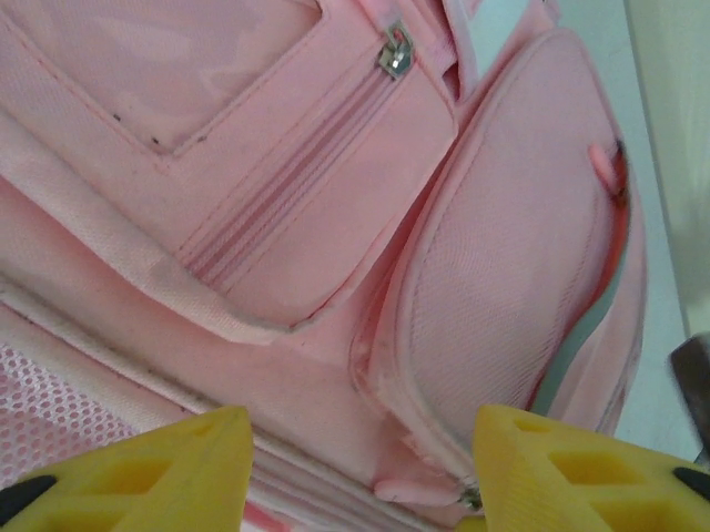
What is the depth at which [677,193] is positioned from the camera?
0.544m

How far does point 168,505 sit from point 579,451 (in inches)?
2.49

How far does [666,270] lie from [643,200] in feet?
0.335

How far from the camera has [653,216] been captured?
49.8 centimetres

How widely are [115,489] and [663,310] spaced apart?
60.1 centimetres

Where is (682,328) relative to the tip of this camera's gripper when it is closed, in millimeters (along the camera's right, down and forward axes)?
(417, 46, 459)

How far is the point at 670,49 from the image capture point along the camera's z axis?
0.509 meters

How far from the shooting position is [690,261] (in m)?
0.554

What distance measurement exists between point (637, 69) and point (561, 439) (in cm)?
60.9

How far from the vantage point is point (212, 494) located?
7.1 cm

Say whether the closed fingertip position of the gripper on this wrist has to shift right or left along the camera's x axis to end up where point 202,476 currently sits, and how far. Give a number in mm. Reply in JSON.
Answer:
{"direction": "left", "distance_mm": 25}

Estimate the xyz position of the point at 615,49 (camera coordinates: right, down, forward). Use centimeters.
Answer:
(28.5, -23.7, 47.4)

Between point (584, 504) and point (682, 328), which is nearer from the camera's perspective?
point (584, 504)

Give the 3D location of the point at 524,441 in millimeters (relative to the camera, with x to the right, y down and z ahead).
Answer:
(28, 30, 73)

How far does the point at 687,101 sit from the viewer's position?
51.1 centimetres

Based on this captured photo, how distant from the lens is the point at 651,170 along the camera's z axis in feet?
1.641

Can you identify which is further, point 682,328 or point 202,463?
point 682,328

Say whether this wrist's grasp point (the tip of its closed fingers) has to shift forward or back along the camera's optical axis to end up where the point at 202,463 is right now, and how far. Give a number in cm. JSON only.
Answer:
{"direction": "back", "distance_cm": 2.6}

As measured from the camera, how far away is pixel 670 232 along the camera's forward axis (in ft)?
1.838

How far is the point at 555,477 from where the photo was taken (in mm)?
62

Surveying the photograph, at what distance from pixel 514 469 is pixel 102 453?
0.067 meters

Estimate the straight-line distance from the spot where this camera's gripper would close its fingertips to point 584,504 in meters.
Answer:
0.047

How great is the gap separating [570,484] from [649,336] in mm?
519

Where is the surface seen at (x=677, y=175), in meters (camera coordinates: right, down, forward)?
(0.402, -0.112, 0.539)
